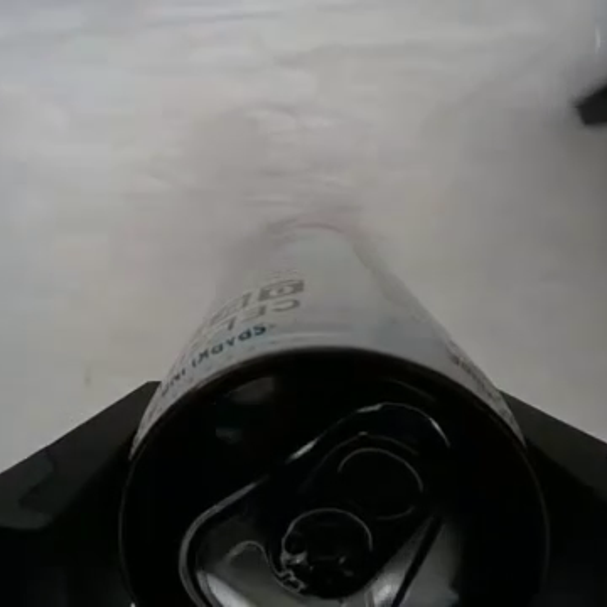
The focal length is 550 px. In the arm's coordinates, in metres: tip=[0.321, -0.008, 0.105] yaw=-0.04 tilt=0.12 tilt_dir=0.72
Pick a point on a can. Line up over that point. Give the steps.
Can: pixel (319, 356)
Spot straight below the gripper: (298, 403)
Gap right in the picture ≈ -0.005 m, after correcting for the viewing angle (in raw pixels, the point is right of the landing spot)
Gap up in the picture ≈ 0.024 m
Picture right, in the arm's axes = (cos(yaw), sin(yaw)) = (cos(-0.04), sin(-0.04)) = (0.999, -0.040)
Picture up, in the arm's axes = (-sin(yaw), cos(yaw)) = (0.040, 0.999)
Move = gap right × picture right + gap up × picture up = -0.005 × (0.999, -0.040) + 0.024 × (0.040, 0.999) = (-0.004, 0.024) m
New position = tip + move = (0.321, -0.008) + (-0.004, 0.024) = (0.317, 0.016) m
Distance to move = √((-0.004)² + 0.024²) = 0.024 m
Lined up before moving (within 0.02 m)? 0.024 ≥ 0.02, so no
